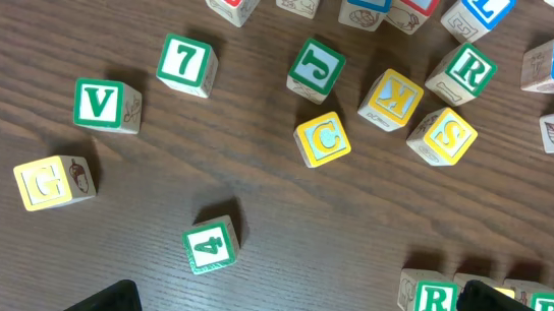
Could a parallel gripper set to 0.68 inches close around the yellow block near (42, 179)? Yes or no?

No.

